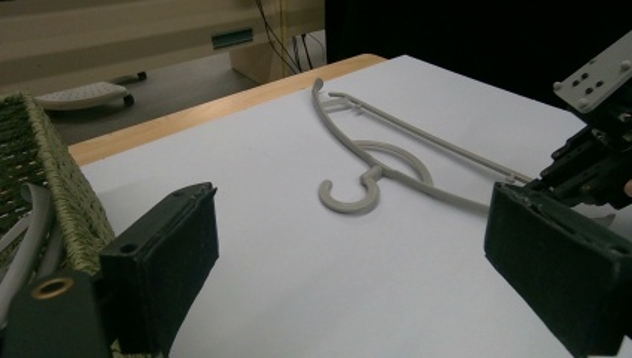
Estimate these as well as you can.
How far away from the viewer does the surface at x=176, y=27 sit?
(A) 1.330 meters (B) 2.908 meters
A
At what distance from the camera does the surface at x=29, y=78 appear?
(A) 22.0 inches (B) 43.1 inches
B
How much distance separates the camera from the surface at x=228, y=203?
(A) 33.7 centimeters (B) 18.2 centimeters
A
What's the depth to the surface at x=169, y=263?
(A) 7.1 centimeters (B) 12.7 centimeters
A
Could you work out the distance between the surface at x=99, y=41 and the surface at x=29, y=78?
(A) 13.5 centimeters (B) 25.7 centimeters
B
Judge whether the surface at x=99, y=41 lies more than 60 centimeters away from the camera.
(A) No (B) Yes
B
